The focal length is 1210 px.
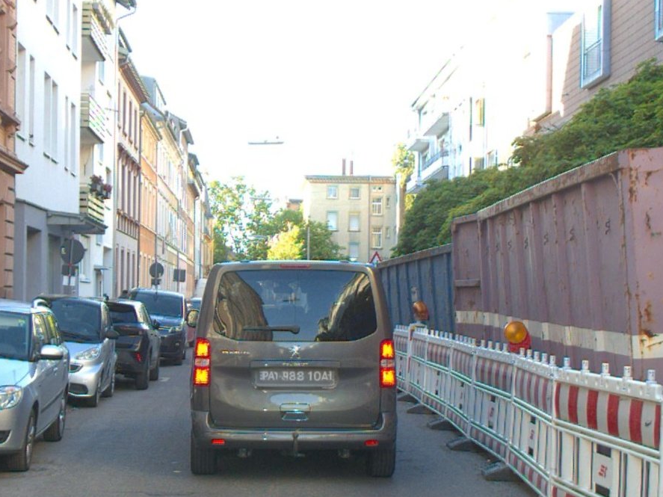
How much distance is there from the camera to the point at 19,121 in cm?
2816

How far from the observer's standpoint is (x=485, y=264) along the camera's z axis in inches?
597

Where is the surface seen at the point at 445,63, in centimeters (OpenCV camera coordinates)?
(632, -983, 6882)

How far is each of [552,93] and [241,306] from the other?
38043mm

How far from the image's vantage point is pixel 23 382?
1089 cm

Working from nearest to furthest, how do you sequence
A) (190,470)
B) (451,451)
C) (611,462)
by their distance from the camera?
(611,462) < (190,470) < (451,451)

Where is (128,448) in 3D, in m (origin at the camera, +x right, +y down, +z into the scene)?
(-2.19, 2.05, 12.84)

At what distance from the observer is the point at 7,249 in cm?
2513

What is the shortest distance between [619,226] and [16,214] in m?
19.6

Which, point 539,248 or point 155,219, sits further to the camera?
point 155,219

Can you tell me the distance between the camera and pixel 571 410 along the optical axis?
28.9 feet

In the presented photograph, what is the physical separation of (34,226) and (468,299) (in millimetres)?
14227

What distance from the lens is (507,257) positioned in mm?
13402

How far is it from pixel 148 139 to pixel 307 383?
5403 centimetres

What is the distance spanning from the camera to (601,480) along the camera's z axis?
817cm

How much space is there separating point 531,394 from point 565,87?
35.5 meters

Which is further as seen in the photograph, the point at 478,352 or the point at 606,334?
the point at 478,352

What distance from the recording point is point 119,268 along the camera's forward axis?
50114mm

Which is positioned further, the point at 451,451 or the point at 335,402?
the point at 451,451

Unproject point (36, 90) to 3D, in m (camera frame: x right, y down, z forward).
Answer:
(-7.33, -3.77, 29.69)

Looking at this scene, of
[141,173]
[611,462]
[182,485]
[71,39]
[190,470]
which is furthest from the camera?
[141,173]

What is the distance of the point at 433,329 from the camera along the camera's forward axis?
17.7 meters

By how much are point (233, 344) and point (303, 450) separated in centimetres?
102
